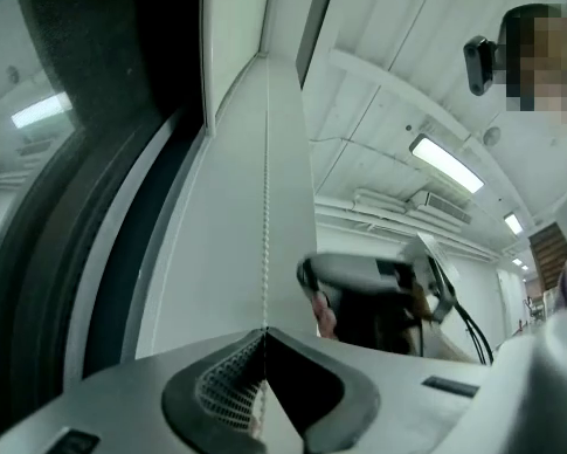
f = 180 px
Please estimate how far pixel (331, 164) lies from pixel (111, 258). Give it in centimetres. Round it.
The distance is about 213 centimetres.

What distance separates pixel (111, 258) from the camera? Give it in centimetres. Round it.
Pixel (111, 258) sits about 16 centimetres away.

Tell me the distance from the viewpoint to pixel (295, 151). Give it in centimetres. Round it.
The camera is 38 centimetres from pixel (295, 151).

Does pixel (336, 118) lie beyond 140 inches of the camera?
no

